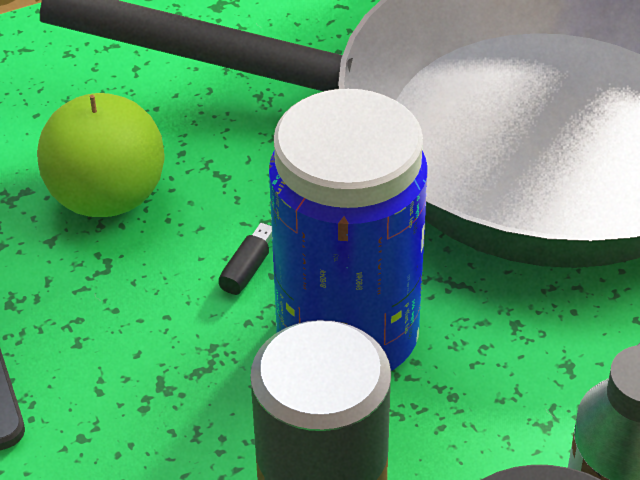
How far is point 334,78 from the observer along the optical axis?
0.851 metres

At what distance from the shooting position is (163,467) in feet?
2.358

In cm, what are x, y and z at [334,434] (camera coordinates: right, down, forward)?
(0.5, 7.2, 57.4)

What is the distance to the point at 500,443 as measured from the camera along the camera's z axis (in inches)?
28.59

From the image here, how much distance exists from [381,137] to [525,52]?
27.0cm

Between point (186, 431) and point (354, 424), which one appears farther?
point (186, 431)

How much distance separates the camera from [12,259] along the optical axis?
81.2cm

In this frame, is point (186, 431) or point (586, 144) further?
point (586, 144)

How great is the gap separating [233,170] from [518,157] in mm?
157

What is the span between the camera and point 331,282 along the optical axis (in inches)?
27.41

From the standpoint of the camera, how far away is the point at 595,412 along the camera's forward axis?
2.085ft

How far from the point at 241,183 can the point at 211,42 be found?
79 mm

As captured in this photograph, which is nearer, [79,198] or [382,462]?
[382,462]

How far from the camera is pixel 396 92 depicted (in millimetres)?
893

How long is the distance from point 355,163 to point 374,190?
0.015 m

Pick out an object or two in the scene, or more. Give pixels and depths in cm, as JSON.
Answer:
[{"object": "jar", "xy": [350, 216], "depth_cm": 66.8}]

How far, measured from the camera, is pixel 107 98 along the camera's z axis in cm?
81.0

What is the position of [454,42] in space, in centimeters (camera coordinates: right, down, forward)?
(8.0, -11.7, 92.2)
